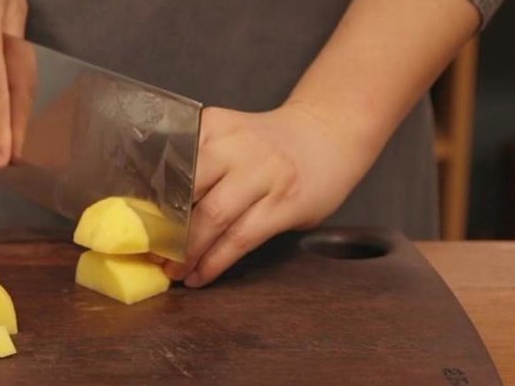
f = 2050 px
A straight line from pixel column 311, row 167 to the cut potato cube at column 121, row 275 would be 0.15 meters long.
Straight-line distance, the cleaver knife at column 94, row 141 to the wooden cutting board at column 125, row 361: 0.19 meters.
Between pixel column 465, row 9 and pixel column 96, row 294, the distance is 0.31 meters.
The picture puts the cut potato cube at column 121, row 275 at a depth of 1.16 meters.
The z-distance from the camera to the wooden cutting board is 1.08 meters.
